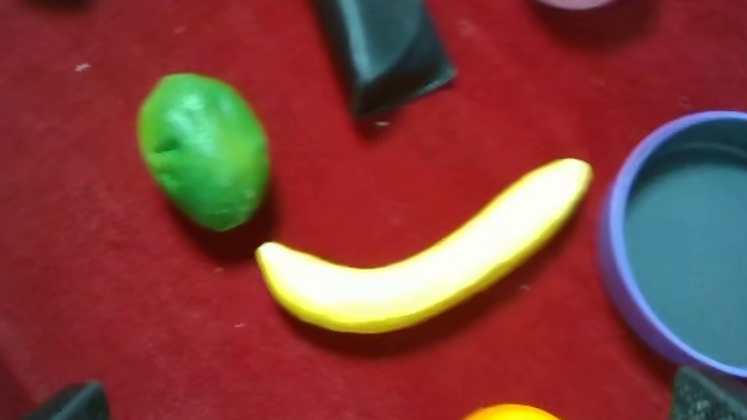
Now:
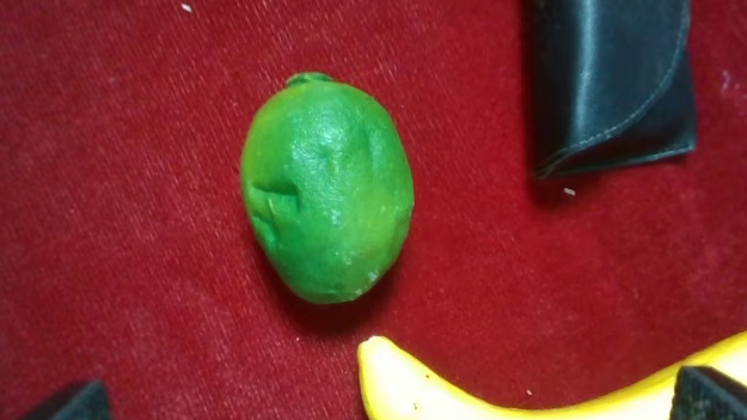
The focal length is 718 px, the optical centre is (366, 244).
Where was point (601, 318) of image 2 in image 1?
[427, 201]
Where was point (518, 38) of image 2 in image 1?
[318, 33]
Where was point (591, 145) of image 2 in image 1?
[374, 78]
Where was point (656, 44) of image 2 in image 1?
[400, 7]
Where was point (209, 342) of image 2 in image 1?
[154, 288]
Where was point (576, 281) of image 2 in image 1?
[403, 181]
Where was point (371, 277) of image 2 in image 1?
[247, 194]
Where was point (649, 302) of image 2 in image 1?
[457, 181]
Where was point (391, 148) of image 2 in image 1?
[238, 106]
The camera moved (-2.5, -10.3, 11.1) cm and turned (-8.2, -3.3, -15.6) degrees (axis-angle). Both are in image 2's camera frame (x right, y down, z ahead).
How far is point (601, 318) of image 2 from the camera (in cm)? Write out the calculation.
Same point in image 1: (427, 201)
Lens distortion: small
Without the rotation = (427, 201) rotated by (8.2, 3.3, 15.6) degrees = (494, 121)
Shift in y = 121 − 318 = -197 px
Pixels from centre = 121 − 244 = -123 px
Depth = (focal length × move down − pixels from centre × move ahead) ÷ shift = (718 × (-10.3) − (-123) × 11.1) ÷ (-197) = (-7395.4 − (-1365.3)) ÷ (-197) = -6030.1 ÷ (-197) = 30.6 cm
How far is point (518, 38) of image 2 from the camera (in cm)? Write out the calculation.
Same point in image 1: (318, 33)
Lens distortion: small
Without the rotation = (318, 33) rotated by (8.2, 3.3, 15.6) degrees = (434, -83)
Shift in y = -83 − 38 = -121 px
Pixels from centre = -83 − 244 = -327 px
Depth = (focal length × move down − pixels from centre × move ahead) ÷ shift = (718 × (-10.3) − (-327) × 11.1) ÷ (-121) = (-7395.4 − (-3629.7)) ÷ (-121) = -3765.7 ÷ (-121) = 31.1 cm
